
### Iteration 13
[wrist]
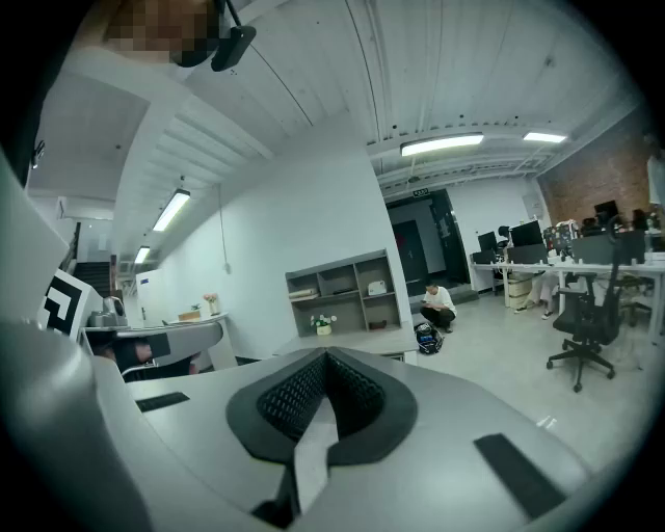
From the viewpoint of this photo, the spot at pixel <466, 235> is 2.98 metres away.
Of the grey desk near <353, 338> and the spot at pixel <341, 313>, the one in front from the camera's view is the grey desk near <353, 338>.

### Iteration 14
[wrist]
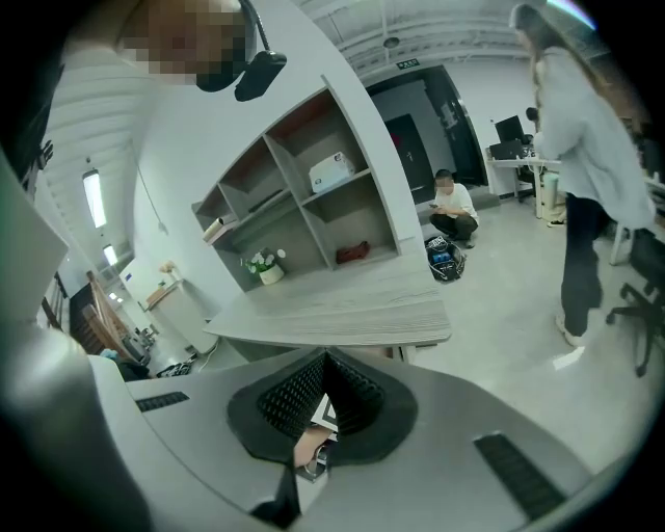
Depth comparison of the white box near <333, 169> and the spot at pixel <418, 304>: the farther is the white box near <333, 169>.
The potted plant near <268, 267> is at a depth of 0.76 metres.
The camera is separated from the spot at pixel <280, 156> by 0.44 metres.
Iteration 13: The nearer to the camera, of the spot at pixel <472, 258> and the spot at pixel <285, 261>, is the spot at pixel <285, 261>.
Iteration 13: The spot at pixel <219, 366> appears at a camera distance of 1.34 metres.
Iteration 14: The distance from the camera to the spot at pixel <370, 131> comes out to 0.40 metres.
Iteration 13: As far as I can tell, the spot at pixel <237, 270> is 1.69 metres from the camera.
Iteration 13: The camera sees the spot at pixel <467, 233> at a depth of 2.97 metres.
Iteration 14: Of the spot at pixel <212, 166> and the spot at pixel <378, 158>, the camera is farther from the spot at pixel <212, 166>.
